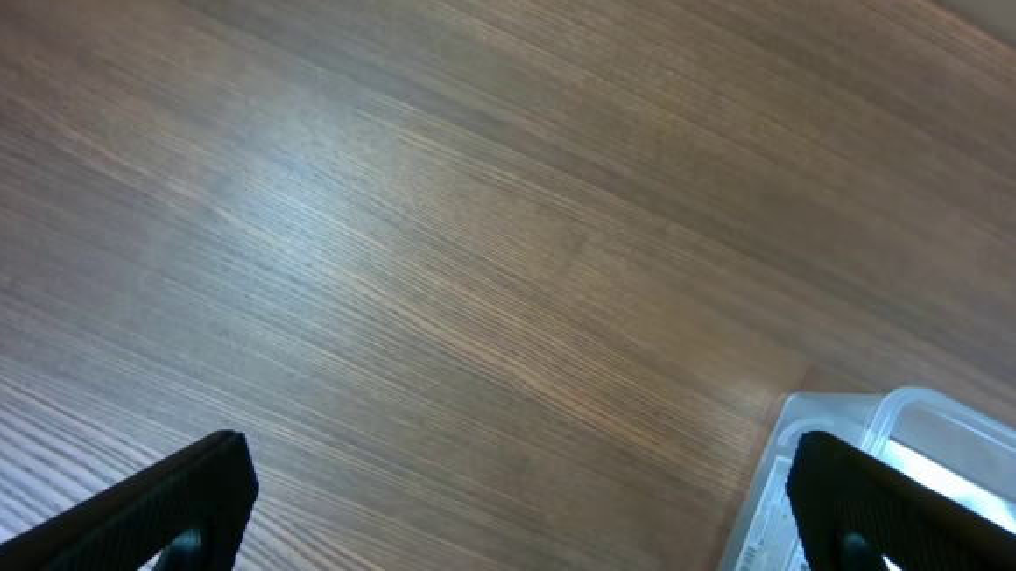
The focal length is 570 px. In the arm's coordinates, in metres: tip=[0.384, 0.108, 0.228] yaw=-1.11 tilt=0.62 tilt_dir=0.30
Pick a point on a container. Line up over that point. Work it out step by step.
Container: pixel (974, 459)
Spot straight below the gripper: (475, 378)
Gap right in the image ≈ 0.323 m
Gap up in the image ≈ -0.051 m
Image right, in the arm's axes = (cos(yaw), sin(yaw)) = (cos(-1.11), sin(-1.11)) = (0.445, -0.896)
Image up, in the arm's axes = (-sin(yaw), cos(yaw)) = (0.896, 0.445)
Move = gap right × image right + gap up × image up = 0.323 × (0.445, -0.896) + (-0.051) × (0.896, 0.445) = (0.098, -0.312) m
New position = tip + move = (0.384, 0.108) + (0.098, -0.312) = (0.482, -0.204) m
Distance to move = √(0.098² + (-0.312)²) = 0.327 m
Lined up already (within 0.02 m)? 0.327 ≥ 0.02, so no
